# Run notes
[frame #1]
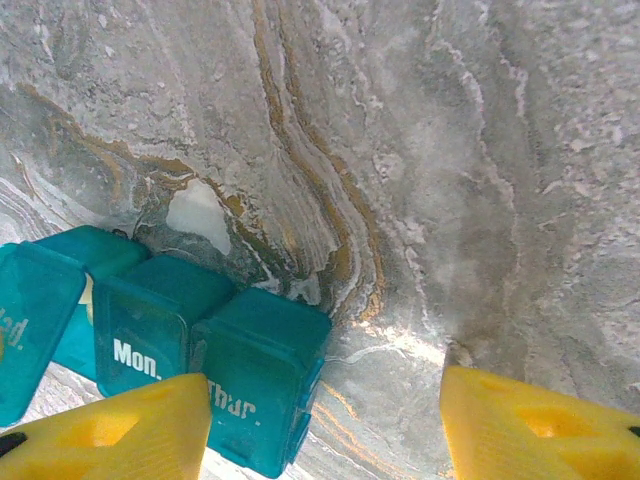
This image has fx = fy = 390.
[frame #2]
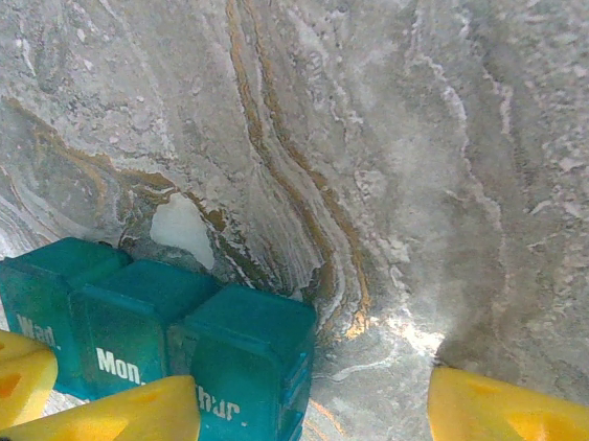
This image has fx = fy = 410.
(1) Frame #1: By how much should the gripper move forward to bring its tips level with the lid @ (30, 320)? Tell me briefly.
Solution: About 0.7 cm along the axis.
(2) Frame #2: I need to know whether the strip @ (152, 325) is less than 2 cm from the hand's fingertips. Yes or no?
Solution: No
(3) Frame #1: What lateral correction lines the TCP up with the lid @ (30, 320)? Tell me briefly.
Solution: Should be 7.1 cm left.
